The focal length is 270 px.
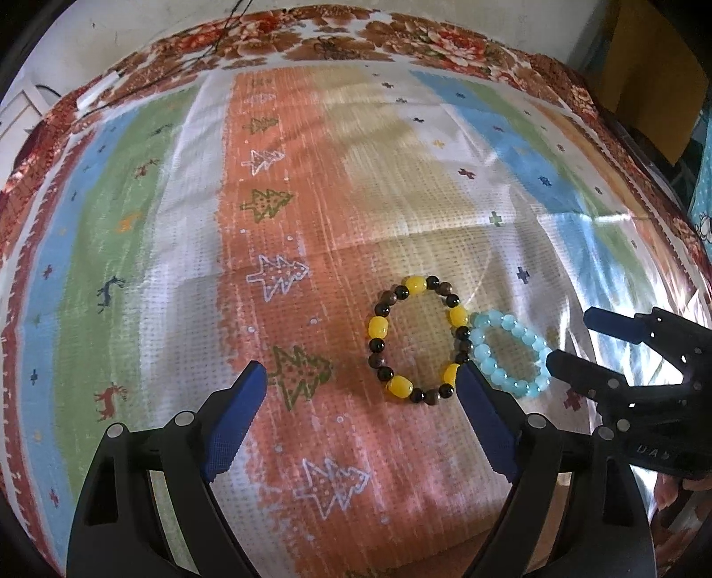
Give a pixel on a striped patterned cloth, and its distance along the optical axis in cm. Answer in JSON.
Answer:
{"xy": [289, 146], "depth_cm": 23.8}

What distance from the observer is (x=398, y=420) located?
0.484ft

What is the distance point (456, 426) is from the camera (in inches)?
5.84

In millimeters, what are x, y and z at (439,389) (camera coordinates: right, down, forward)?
(48, 58, 156)

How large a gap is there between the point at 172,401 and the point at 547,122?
2.461ft

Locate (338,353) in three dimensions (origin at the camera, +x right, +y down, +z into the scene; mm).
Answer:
(-13, 36, 162)

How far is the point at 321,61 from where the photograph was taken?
36.7 centimetres

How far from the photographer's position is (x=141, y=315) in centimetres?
14.6

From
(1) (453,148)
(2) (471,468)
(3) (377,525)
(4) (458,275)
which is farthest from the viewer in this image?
(1) (453,148)

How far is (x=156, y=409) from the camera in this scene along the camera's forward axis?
123mm

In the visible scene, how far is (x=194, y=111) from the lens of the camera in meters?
0.26

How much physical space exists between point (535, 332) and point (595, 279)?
0.13 metres

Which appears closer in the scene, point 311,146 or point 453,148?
point 311,146

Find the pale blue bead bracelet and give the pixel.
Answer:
[512,354]

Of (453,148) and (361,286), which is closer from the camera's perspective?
(361,286)

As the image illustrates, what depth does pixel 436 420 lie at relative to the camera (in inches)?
5.88

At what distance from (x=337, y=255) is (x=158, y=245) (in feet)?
0.48

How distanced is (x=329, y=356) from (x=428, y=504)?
112 millimetres

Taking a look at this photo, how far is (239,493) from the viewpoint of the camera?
111 mm
